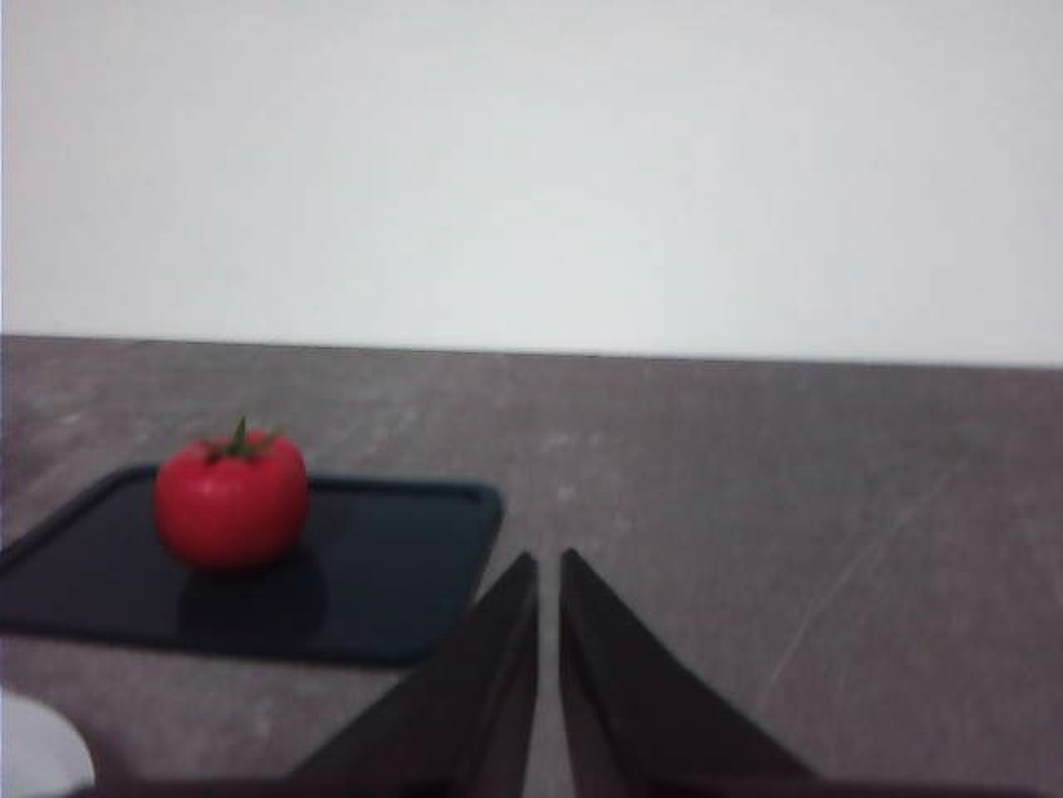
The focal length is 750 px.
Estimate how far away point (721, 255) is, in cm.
68.8
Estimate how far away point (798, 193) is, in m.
0.660
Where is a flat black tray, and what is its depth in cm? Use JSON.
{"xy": [384, 574], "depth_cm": 40.4}
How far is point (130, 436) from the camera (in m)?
0.575
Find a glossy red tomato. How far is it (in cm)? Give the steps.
Pixel: (230, 494)
Edges: (204, 438), (262, 562)
Apparent size = √((262 − 204)² + (562 − 438)²) = 137 px
Actual size ≈ 7.5 cm
Depth = focal length × actual size ÷ apparent size = 750 × 7.5 ÷ 137 = 41.1 cm
